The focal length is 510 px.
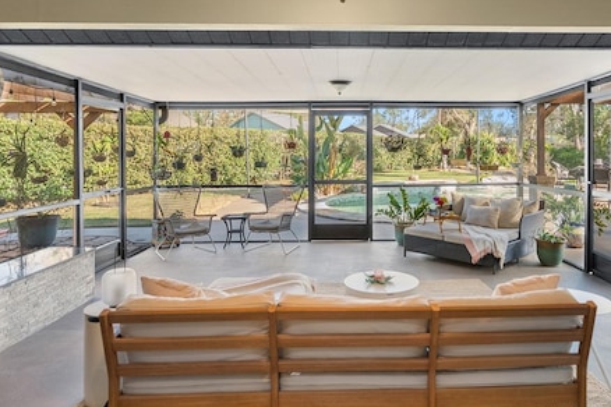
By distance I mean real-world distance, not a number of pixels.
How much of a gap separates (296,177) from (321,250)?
1.69 meters

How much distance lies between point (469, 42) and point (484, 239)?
315 cm

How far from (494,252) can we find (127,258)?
16.9ft

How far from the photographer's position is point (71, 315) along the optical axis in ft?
15.7

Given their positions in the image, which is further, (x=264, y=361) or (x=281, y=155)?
(x=281, y=155)

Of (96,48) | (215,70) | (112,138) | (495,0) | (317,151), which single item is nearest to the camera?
(495,0)

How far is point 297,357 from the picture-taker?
7.31 feet

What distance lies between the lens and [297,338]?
218 centimetres

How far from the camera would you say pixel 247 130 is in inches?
361

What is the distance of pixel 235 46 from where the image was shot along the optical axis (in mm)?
4003

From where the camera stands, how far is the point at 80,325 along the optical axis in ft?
14.6

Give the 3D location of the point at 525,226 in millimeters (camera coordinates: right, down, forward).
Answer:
(2927, 305, 6479)

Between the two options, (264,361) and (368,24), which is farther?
(368,24)

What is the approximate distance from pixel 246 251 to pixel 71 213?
102 inches

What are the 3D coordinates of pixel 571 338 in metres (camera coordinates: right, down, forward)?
(1.19, 0.60, 2.14)

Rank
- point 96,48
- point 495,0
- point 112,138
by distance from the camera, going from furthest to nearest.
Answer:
point 112,138 → point 96,48 → point 495,0

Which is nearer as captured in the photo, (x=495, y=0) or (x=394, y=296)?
(x=495, y=0)

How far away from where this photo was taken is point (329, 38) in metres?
3.82

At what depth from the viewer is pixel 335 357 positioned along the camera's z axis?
87.1 inches

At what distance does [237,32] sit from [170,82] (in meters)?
3.34

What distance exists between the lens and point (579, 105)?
6.33m

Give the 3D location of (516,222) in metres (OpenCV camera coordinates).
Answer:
(2.95, 0.26, 6.81)

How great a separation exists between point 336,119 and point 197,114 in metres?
2.43
